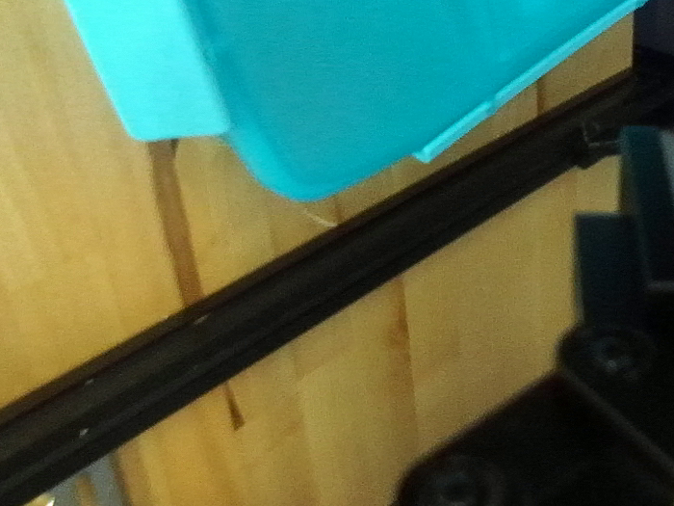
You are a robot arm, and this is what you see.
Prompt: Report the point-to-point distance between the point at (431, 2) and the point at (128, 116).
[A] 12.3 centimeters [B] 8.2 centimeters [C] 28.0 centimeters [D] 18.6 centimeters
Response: [B] 8.2 centimeters

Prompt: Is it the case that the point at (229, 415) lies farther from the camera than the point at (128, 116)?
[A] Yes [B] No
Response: [A] Yes

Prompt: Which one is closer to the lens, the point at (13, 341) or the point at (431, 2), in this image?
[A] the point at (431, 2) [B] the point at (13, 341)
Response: [A] the point at (431, 2)

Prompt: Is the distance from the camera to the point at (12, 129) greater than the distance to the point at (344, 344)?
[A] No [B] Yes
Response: [A] No

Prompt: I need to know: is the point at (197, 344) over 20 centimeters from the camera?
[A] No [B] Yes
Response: [B] Yes

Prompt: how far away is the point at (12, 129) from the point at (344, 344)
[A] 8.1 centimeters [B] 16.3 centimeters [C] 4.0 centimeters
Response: [B] 16.3 centimeters

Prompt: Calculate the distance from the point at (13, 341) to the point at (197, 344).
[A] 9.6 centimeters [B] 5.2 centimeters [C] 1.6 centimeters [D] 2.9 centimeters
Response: [B] 5.2 centimeters

